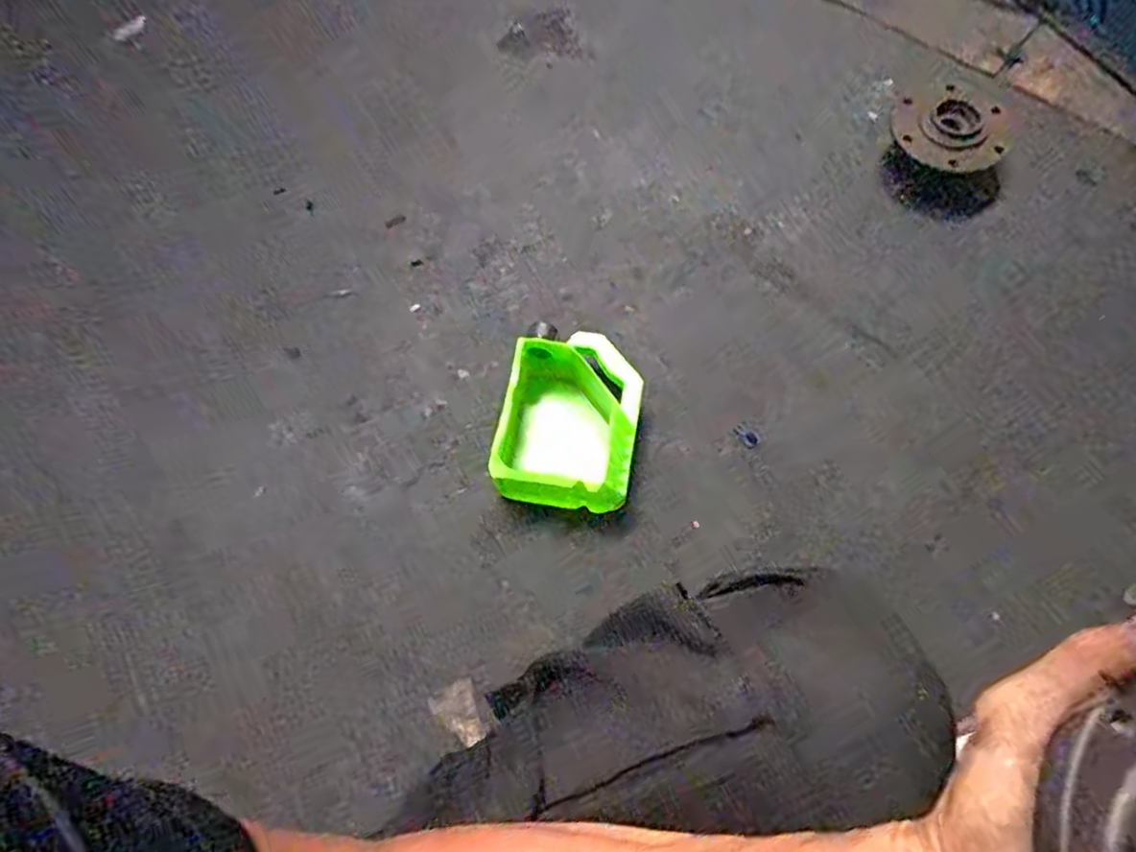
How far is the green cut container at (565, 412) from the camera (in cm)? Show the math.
Endpoints: (582, 331), (556, 509)
True size ≈ 22.6 cm
Size in the image = √((582 − 556)² + (509 − 331)²) = 180 px
Focal length ≈ 680 px
Distance from the camera = focal length × true size ÷ size in the image = 680 × 22.6 ÷ 180 = 85.4 cm
